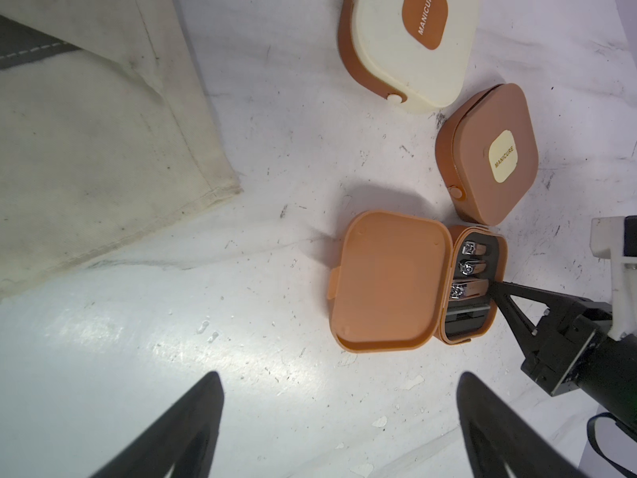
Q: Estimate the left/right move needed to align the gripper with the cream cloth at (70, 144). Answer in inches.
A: left by 5.3 inches
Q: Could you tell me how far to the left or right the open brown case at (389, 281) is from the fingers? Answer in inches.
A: right by 1.5 inches
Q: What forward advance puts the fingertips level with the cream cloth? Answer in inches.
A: roughly 3.0 inches
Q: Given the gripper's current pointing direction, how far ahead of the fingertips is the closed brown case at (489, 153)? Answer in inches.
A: roughly 7.5 inches
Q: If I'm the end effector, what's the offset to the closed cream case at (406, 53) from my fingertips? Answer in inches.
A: right by 1.7 inches / up by 4.3 inches / forward by 6.4 inches
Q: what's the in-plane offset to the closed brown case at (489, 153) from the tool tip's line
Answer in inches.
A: right by 5.3 inches / up by 1.6 inches
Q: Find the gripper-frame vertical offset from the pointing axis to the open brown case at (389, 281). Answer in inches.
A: down by 1.9 inches
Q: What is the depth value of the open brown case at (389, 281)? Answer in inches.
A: roughly 9.1 inches
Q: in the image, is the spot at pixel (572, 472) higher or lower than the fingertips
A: lower
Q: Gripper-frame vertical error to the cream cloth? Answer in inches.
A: up by 2.6 inches
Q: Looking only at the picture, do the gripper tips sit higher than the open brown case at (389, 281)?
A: no
